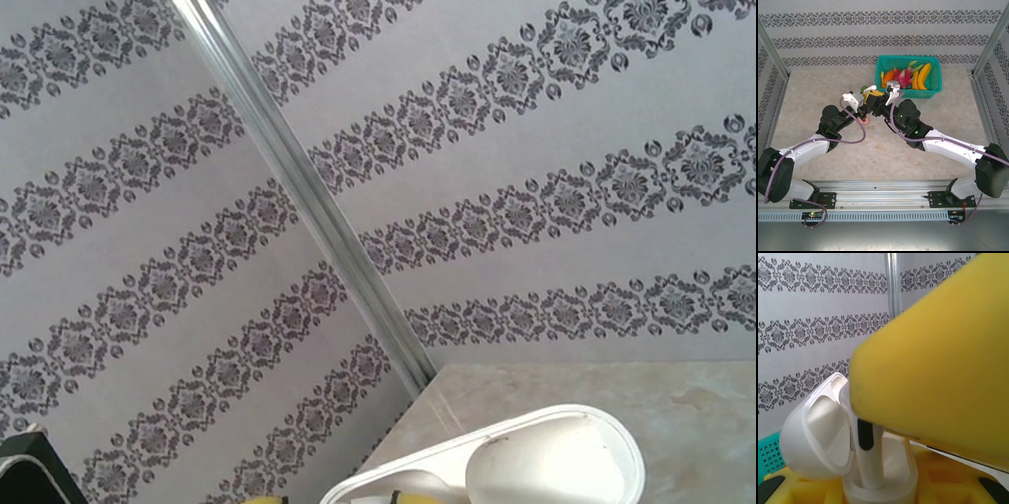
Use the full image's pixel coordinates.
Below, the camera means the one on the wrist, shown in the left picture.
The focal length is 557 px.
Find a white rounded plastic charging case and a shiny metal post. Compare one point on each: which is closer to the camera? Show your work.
White rounded plastic charging case: at (548, 470), depth ~ 9.7 cm
Shiny metal post: at (295, 185), depth ~ 76.4 cm
Depths: 9.7 < 76.4
Answer: white rounded plastic charging case
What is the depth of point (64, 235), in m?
0.60
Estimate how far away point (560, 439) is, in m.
0.10
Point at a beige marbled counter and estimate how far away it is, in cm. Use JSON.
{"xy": [716, 398], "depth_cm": 50.9}
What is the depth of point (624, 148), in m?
0.49
